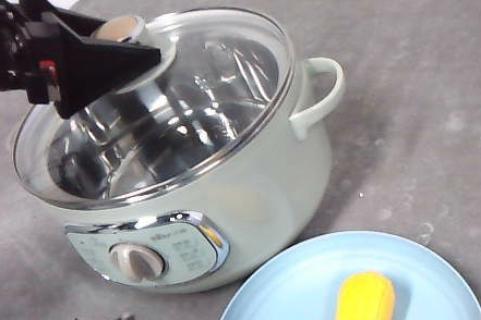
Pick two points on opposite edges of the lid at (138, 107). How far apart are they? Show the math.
True size: about 23.7 cm
Endpoints: (17, 168), (284, 35)
Apparent size = sqrt((284 - 17)^2 + (168 - 35)^2) = 298 px
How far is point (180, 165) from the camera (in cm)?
50.9
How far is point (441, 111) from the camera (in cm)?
49.7
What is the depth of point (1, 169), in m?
0.650
